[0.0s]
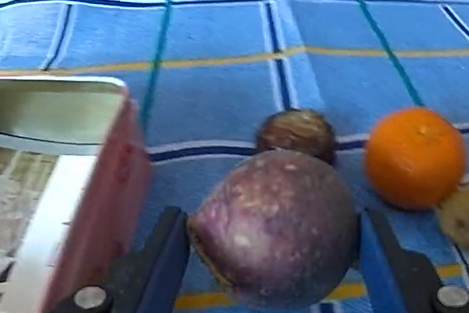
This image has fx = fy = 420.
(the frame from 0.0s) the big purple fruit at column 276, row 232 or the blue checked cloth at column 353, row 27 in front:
The big purple fruit
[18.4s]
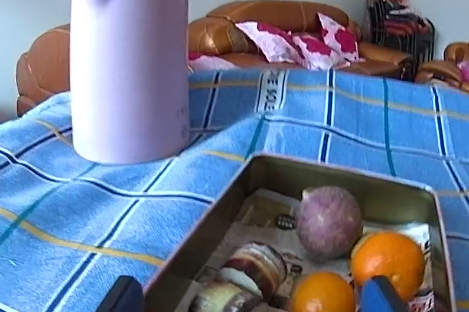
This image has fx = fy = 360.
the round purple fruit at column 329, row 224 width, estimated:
4.5 cm
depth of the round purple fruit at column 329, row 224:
22.5 cm
